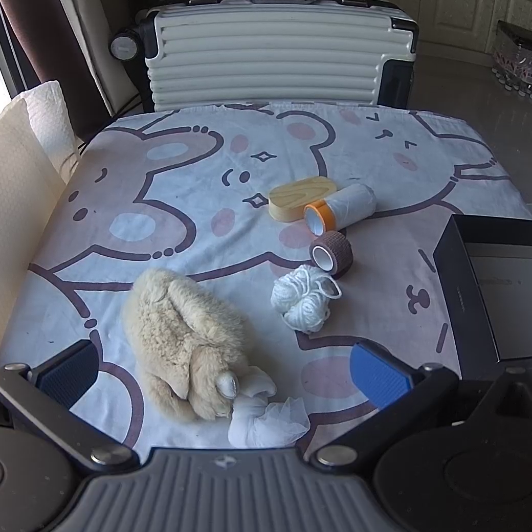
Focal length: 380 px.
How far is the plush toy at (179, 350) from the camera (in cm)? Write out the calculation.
Actual size ≈ 11.1 cm
Edge pixels: (158, 408), (203, 289)
Apparent size = sqrt((203 - 158)^2 + (408 - 289)^2) = 127 px
Distance from the camera = focal length * actual size / apparent size = 380 * 11.1 / 127 = 33.2 cm
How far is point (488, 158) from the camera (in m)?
0.536
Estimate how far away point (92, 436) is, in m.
0.065
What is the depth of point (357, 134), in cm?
58.4
